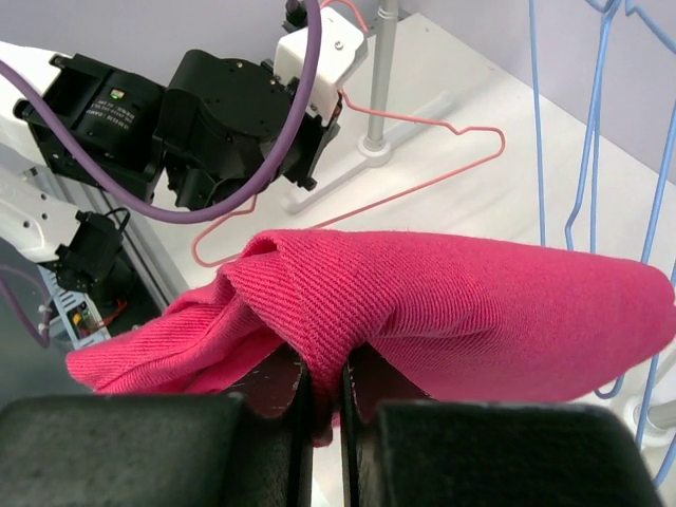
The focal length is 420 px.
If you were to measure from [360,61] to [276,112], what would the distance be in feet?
0.318

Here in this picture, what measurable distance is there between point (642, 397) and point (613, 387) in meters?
0.033

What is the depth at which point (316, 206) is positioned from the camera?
66.1 cm

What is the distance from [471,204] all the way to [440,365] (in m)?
0.555

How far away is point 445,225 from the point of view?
2.083 feet

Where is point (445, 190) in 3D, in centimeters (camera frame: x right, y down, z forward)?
(17.3, -10.7, 66.6)

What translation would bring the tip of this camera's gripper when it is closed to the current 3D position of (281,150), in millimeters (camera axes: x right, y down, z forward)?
(-27, -77, 73)

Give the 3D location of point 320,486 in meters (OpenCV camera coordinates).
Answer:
(-0.003, 0.046, 0.083)

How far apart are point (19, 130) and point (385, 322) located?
0.291 m

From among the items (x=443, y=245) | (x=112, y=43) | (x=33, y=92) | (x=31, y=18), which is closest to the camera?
(x=443, y=245)

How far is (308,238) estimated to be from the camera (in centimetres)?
11.0

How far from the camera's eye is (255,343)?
13.5cm

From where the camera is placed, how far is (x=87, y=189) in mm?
693

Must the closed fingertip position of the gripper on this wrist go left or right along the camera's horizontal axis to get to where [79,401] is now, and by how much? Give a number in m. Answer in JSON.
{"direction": "left", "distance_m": 0.018}

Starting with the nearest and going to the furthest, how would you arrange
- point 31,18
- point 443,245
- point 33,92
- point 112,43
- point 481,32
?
1. point 443,245
2. point 33,92
3. point 31,18
4. point 112,43
5. point 481,32

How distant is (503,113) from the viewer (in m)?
0.742

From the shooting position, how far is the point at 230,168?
0.272m

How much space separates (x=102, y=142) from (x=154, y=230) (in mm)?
413

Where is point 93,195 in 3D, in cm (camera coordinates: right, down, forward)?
(-40.9, -10.2, 68.6)

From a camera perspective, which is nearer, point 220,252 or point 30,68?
point 30,68

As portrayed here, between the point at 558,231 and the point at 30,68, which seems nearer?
the point at 30,68

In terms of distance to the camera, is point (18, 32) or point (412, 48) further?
point (412, 48)

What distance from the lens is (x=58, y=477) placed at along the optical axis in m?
0.030

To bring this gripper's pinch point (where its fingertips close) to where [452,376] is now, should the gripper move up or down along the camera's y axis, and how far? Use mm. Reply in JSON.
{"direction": "down", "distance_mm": 22}

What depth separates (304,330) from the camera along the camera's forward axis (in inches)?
3.71

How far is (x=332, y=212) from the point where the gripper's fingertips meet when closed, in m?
0.514

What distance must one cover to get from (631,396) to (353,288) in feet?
1.829
